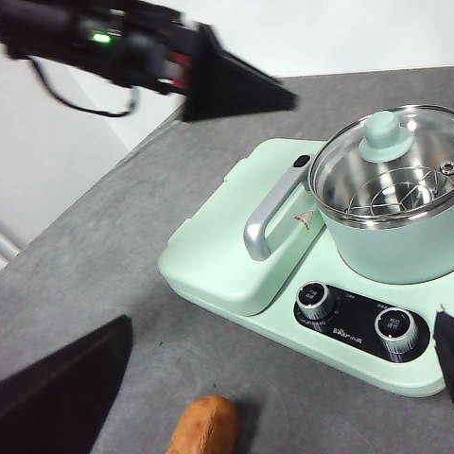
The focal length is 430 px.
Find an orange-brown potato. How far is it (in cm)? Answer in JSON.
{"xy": [201, 427], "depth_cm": 38.7}
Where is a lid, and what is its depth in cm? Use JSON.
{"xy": [393, 165], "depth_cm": 38.5}
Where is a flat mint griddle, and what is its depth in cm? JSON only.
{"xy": [229, 237], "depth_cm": 49.4}
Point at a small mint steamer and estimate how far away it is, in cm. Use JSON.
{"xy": [408, 237], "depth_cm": 35.9}
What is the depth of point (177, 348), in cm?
52.8
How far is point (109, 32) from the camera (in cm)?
29.3
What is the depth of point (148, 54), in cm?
30.5
